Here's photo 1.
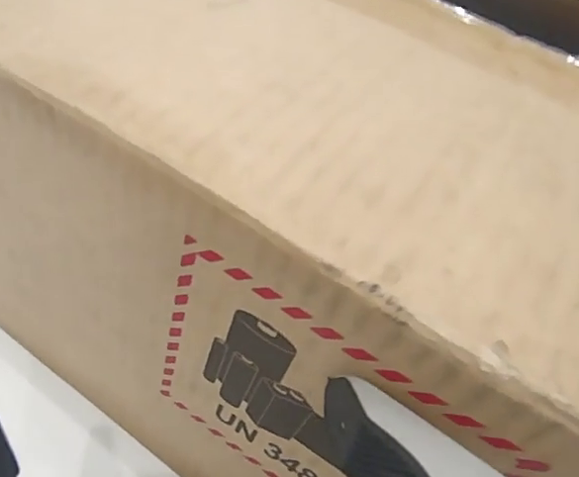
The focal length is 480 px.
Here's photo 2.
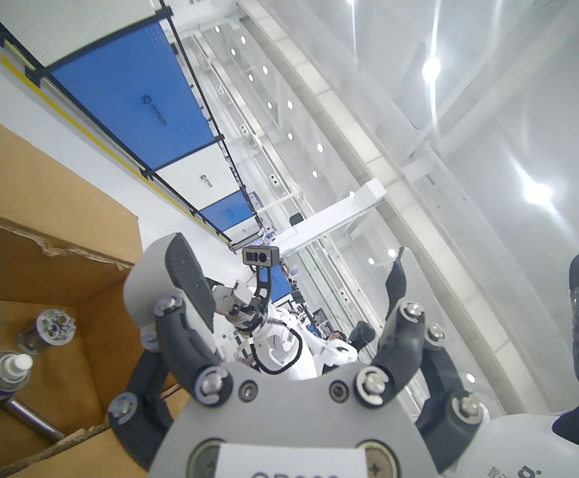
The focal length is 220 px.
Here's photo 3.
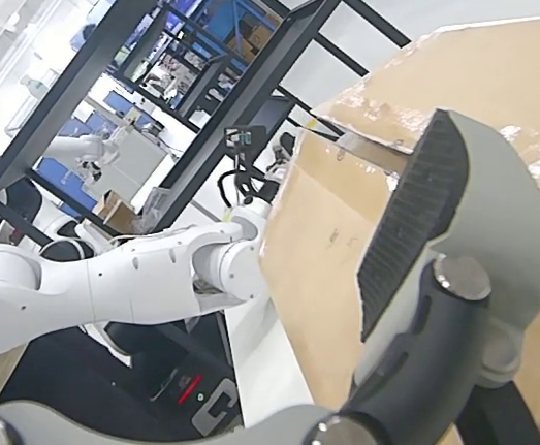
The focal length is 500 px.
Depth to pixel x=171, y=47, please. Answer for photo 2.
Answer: 174.4 cm
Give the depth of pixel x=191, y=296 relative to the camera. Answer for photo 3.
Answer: 68.6 cm
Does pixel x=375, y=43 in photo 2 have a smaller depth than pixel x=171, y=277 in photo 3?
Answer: No
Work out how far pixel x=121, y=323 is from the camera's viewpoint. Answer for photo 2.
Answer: 39.3 cm
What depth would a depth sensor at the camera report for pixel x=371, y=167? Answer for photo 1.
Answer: 13.0 cm
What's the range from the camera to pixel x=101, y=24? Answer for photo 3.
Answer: 88.4 cm
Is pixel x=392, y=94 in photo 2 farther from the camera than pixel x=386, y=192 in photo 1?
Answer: Yes
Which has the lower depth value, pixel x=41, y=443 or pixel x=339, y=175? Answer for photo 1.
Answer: Pixel x=339, y=175
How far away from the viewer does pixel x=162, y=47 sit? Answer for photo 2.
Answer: 171.0 cm
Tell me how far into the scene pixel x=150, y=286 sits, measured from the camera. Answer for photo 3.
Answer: 69.3 cm
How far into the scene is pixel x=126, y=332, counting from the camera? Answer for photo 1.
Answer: 16.4 cm
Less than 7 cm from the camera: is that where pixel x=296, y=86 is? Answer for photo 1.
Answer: No
